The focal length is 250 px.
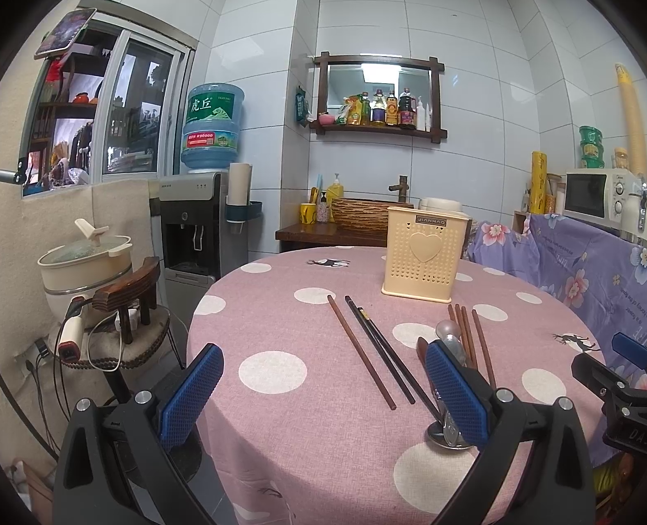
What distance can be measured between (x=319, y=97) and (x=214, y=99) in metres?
0.704

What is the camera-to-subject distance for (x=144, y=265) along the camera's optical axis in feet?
1.585

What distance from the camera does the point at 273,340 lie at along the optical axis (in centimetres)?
29.5

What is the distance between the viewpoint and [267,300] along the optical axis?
1.326 ft

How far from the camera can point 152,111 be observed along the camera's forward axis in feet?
2.705

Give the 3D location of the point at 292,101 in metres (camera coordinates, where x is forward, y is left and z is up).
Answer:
(1.027, 0.151, 0.779)

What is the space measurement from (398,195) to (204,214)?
975 millimetres

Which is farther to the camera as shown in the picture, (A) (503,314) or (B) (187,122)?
(B) (187,122)

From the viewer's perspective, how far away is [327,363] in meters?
0.258

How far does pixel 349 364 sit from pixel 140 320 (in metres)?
0.499

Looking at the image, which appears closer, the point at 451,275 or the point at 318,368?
the point at 318,368

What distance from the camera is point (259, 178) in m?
1.093

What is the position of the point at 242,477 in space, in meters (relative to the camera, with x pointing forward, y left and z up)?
(0.126, 0.060, -0.155)

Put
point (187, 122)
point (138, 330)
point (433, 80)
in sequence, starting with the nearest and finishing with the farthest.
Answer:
point (138, 330) → point (187, 122) → point (433, 80)

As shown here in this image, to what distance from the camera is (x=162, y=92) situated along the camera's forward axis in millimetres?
820

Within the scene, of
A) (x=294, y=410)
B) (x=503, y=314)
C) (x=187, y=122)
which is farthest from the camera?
(x=187, y=122)

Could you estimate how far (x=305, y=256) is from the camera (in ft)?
2.232

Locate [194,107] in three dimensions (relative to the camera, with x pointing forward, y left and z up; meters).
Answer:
(0.804, 0.534, 0.652)

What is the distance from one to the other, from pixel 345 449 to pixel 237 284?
0.375 metres

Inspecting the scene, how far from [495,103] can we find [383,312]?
1584 millimetres

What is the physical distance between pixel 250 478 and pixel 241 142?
123.3 cm

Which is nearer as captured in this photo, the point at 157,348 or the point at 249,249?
the point at 157,348

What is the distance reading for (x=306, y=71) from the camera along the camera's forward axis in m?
1.130
